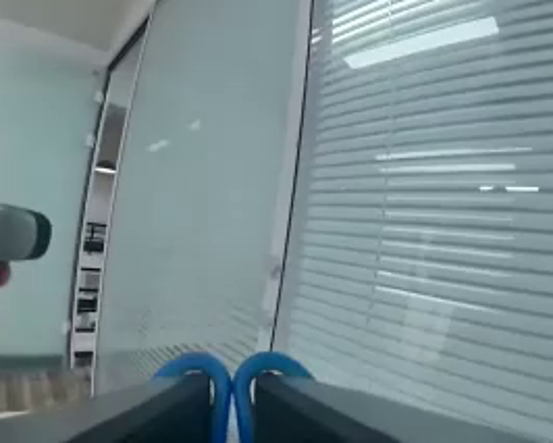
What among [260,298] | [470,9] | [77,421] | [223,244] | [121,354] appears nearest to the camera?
[77,421]

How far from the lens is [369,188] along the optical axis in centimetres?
47.4

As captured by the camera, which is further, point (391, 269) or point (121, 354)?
point (121, 354)

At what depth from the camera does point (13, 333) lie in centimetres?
173.9

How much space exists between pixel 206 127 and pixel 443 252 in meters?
0.650

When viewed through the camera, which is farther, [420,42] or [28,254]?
[420,42]

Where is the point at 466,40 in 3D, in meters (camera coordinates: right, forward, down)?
(0.272, 0.380, -0.248)

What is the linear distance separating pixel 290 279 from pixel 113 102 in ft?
7.005

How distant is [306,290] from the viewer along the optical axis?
528mm

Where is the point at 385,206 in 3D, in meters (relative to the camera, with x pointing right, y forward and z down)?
(0.158, 0.452, -0.021)

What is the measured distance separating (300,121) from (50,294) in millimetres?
2237

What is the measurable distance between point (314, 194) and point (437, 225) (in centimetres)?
21.1

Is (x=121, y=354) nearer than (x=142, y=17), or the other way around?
(x=121, y=354)

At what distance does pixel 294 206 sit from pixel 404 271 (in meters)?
0.224

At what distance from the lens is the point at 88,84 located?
1.946 metres

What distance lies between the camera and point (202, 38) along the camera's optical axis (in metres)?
0.909

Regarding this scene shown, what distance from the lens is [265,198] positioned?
24.31 inches

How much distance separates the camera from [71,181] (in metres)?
1.925

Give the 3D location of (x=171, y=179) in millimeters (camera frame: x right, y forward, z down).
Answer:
(-321, 924, -129)

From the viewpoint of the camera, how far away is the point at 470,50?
0.376 m

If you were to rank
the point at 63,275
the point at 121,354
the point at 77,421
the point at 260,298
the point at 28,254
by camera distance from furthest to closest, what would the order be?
the point at 63,275 > the point at 121,354 > the point at 260,298 > the point at 28,254 > the point at 77,421

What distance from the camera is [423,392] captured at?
372 millimetres

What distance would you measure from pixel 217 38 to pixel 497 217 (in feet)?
2.775
